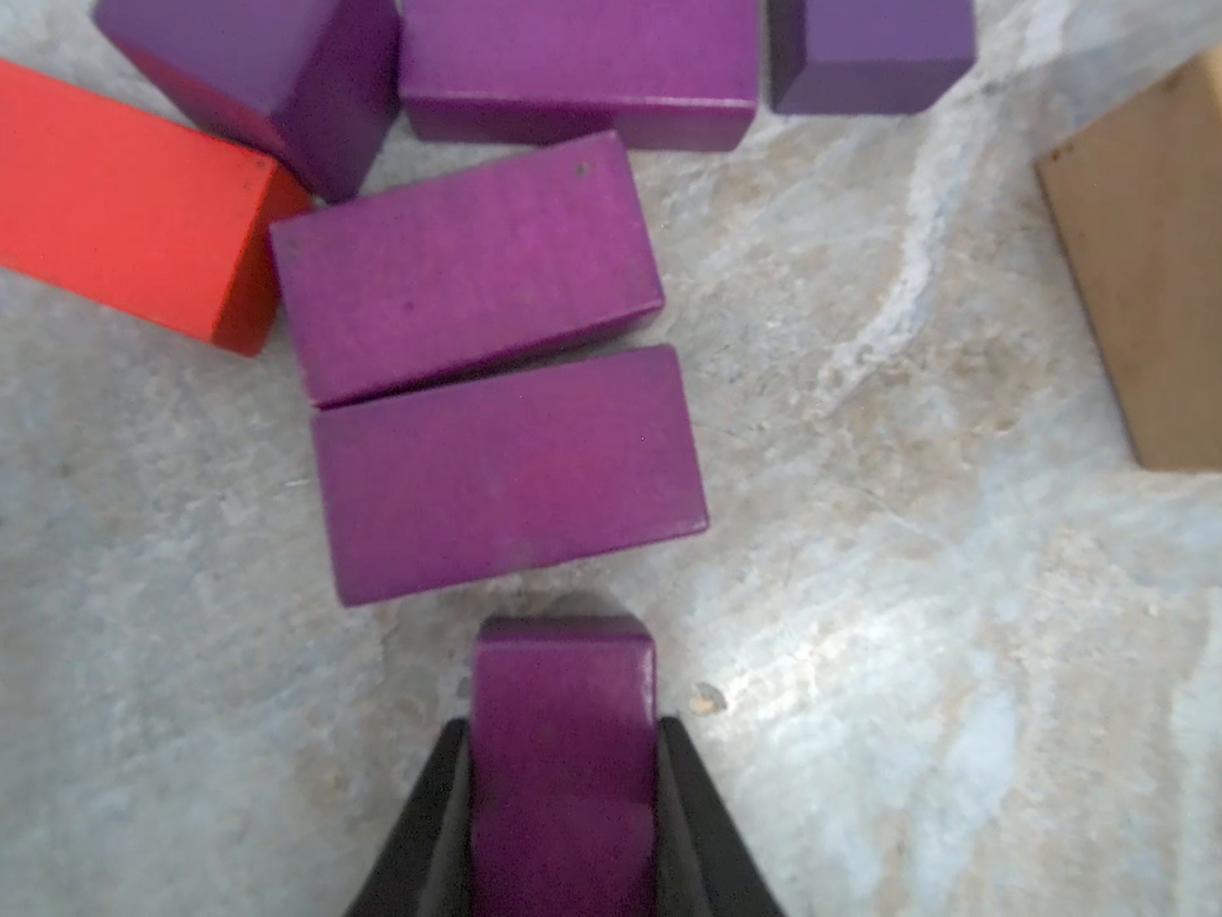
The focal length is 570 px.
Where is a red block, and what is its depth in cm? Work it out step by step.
Pixel: (65, 188)
Edge pixels: (53, 285), (120, 103)
Size in pixels = sqrt((120 - 53)^2 + (285 - 103)^2) = 194 px
True size ≈ 2.9 cm
Depth = focal length * true size / size in pixels = 570 * 2.9 / 194 = 8.5 cm
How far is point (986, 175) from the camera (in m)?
0.108
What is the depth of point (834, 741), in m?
0.101
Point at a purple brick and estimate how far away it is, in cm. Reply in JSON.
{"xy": [560, 686], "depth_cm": 8.6}
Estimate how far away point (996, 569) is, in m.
0.103
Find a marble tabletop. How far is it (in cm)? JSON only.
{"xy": [901, 606], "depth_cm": 10.2}
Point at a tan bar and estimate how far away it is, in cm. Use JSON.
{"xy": [1207, 257], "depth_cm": 8.6}
